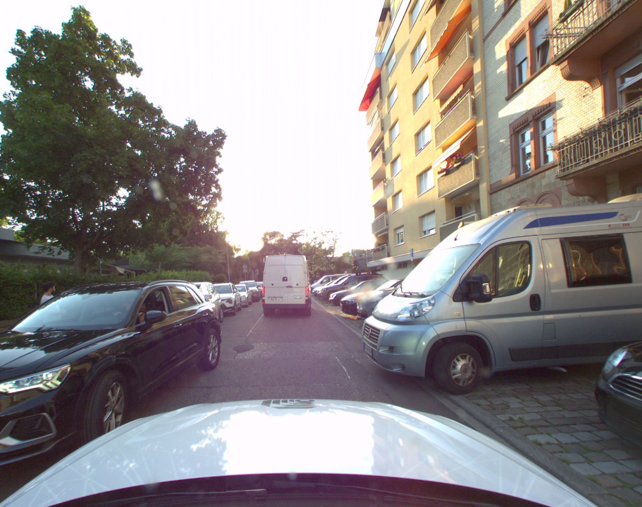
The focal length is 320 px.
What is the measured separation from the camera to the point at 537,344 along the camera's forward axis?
458cm

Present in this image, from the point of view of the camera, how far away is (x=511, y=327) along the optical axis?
4.56 m

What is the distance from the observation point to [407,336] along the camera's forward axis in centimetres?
451

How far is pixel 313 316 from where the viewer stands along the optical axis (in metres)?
13.3

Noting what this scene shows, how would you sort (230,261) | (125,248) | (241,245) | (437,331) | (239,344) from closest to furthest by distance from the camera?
1. (437,331)
2. (239,344)
3. (125,248)
4. (230,261)
5. (241,245)

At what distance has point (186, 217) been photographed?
16.4 meters

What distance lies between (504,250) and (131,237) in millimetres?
15081

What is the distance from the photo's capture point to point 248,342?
7.92m

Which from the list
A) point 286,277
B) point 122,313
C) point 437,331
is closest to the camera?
point 122,313

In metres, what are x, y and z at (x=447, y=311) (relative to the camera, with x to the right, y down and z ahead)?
(1.66, 0.78, 4.54)

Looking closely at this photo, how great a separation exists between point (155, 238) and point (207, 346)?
13492mm

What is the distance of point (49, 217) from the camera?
12130mm

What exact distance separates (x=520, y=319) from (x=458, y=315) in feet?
2.61

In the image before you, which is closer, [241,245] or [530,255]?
[530,255]

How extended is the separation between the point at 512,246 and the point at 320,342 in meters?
4.58

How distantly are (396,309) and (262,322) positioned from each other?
7.54 meters

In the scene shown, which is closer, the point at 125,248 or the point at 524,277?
the point at 524,277

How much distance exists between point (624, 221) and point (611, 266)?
0.60 meters

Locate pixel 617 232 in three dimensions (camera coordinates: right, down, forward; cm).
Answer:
(392, -25, 490)

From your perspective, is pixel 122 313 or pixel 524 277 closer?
pixel 122 313

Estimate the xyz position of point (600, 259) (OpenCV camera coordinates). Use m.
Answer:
(3.98, 0.10, 5.21)

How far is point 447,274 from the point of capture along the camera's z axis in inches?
186

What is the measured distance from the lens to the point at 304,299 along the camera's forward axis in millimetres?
12991
